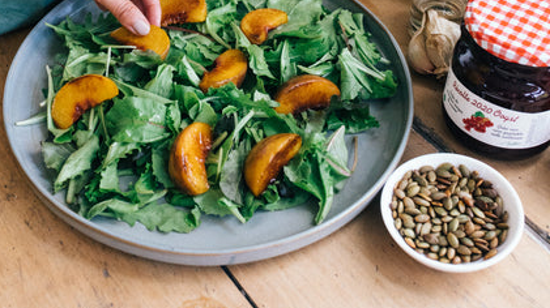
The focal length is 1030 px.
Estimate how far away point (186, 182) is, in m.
0.708
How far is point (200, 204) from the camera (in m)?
0.716
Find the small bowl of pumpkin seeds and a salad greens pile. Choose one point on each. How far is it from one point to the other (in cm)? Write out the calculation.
Small bowl of pumpkin seeds: pixel (452, 212), depth ≈ 70.9 cm
Salad greens pile: pixel (235, 116), depth ≈ 73.6 cm
Gap in the image plane ≈ 16.3 cm
Depth gap = 73.6 − 70.9 = 2.7 cm
Total distance = √(gap in the image plane² + depth gap²) = √(16.3² + 2.7²) = 16.5 cm
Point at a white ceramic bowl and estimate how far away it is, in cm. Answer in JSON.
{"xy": [484, 174], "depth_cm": 72.4}
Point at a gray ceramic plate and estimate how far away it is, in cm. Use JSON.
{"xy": [212, 230], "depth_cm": 71.7}
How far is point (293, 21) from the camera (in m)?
0.835
